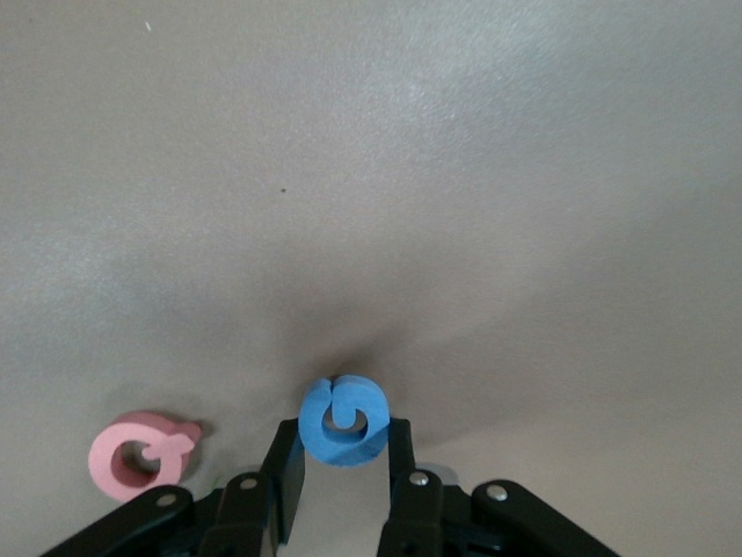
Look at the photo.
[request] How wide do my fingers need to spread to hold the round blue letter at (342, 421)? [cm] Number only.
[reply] 3.0
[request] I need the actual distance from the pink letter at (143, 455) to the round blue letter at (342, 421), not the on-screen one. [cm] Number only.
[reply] 7.4
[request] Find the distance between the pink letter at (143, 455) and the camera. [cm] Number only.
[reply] 15.8
